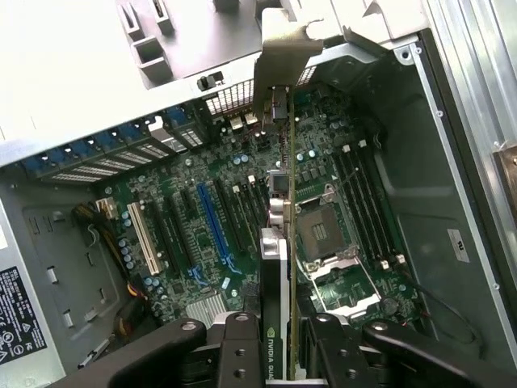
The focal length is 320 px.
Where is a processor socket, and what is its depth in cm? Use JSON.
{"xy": [334, 235], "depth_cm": 38.4}
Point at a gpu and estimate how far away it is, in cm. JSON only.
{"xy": [273, 276], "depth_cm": 13.1}
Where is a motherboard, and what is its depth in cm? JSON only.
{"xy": [241, 186], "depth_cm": 37.1}
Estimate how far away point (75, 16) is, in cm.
39.7
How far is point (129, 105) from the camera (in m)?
0.228
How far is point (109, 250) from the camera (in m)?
0.364
